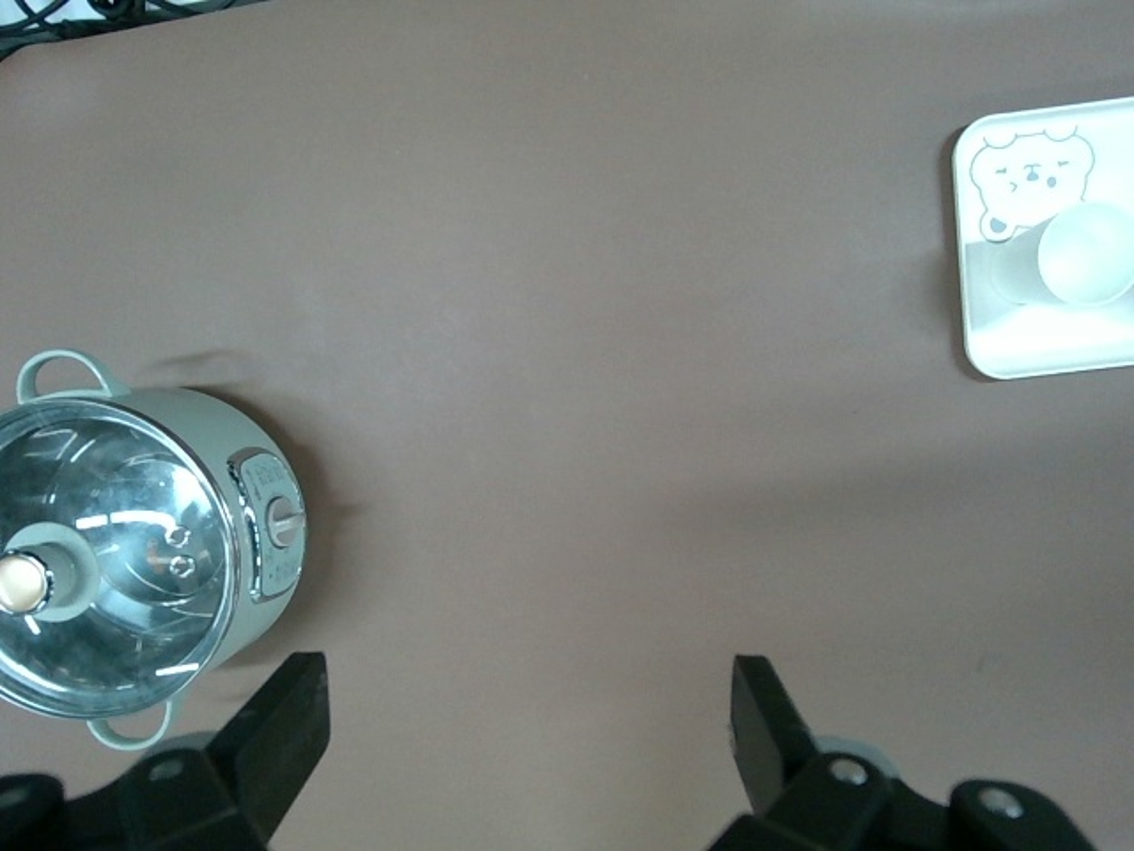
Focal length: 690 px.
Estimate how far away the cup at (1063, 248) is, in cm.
50.5
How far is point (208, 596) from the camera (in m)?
0.563
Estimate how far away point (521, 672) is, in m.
0.634
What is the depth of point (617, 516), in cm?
61.9
